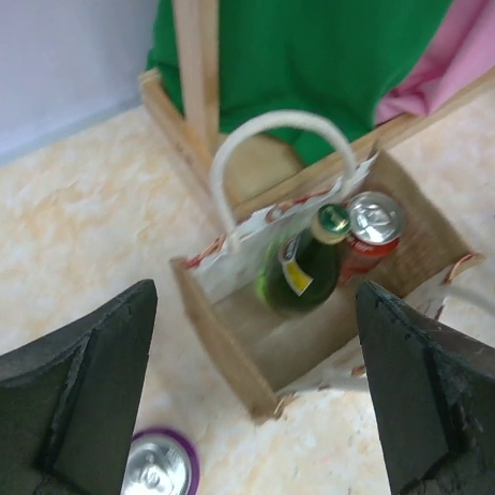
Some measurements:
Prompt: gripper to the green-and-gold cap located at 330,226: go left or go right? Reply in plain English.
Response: Measured against the claw, the green-and-gold cap located at 330,226 lies right.

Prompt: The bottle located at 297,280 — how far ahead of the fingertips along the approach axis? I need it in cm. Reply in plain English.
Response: The remaining forward travel before the fingers are even with the bottle located at 297,280 is 12.5 cm.

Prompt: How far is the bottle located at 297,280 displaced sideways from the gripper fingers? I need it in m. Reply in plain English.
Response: Seen from the wrist camera, the bottle located at 297,280 is offset from the fingertips by 0.035 m right.

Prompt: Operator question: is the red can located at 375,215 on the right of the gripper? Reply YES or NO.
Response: YES

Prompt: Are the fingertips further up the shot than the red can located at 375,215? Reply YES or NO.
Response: NO.

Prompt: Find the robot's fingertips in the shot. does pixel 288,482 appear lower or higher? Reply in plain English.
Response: Pixel 288,482 is lower in the shot.

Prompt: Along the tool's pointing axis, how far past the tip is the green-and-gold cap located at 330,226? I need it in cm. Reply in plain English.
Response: Measured along the approach axis, the fingertips are short of the green-and-gold cap located at 330,226 by 11.7 cm.

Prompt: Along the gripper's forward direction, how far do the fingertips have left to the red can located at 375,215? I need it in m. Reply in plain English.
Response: The along-axis distance from the fingertips to the red can located at 375,215 works out to 0.185 m.

